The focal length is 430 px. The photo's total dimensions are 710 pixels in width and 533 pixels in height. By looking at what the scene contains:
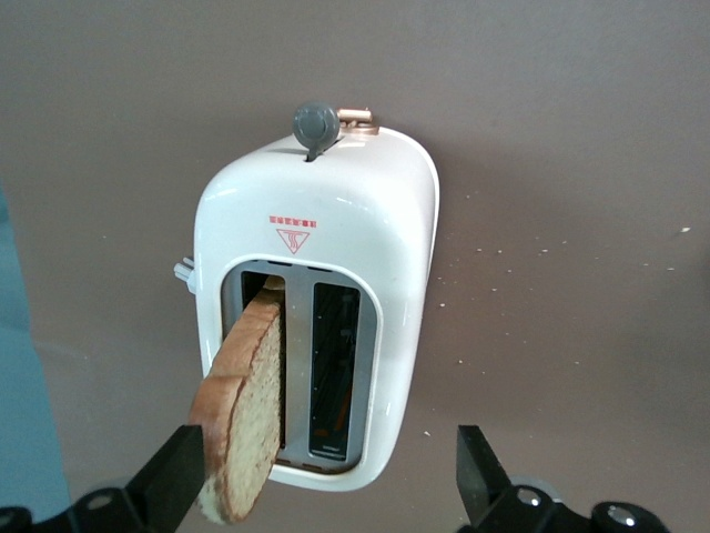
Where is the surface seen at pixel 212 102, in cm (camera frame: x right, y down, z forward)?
(-12.2, -14.0, 35.6)

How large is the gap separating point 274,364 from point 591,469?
1.247 feet

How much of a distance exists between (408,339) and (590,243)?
209 millimetres

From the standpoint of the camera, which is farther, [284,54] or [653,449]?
[653,449]

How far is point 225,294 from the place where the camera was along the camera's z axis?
0.780 ft

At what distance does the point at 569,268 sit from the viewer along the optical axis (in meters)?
0.360

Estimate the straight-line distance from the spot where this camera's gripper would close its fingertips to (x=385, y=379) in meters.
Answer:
0.079

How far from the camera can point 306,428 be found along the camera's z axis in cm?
27.3

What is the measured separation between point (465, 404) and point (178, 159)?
362 millimetres

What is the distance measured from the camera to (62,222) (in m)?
0.432

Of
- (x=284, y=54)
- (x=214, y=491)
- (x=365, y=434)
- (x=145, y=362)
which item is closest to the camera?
(x=214, y=491)

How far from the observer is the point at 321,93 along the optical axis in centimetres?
34.0

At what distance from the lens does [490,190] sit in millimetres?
347

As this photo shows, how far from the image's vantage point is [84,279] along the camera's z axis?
457mm

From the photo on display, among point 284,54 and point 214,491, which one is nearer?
point 214,491

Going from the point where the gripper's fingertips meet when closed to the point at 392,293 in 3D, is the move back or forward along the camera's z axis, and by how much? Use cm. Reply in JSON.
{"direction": "forward", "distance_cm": 5.2}

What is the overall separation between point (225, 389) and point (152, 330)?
0.321 metres

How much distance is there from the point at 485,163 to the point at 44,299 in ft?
1.602

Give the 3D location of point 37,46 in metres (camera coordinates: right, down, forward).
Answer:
(-0.273, -0.191, 0.363)

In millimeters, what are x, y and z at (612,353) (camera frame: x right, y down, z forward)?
(229, 74, 385)

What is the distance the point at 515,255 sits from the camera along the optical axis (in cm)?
36.5

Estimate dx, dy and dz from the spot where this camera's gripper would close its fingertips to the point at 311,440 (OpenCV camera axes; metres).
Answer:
(-0.021, 0.048, 0.116)

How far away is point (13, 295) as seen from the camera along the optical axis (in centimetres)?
48.5

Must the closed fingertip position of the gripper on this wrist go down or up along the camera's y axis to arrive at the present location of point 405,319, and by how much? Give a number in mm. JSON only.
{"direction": "up", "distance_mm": 37}

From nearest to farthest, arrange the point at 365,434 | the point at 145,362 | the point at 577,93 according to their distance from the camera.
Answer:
the point at 365,434, the point at 577,93, the point at 145,362

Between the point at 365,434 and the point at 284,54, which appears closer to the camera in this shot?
the point at 365,434

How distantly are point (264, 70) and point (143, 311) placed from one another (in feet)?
0.928
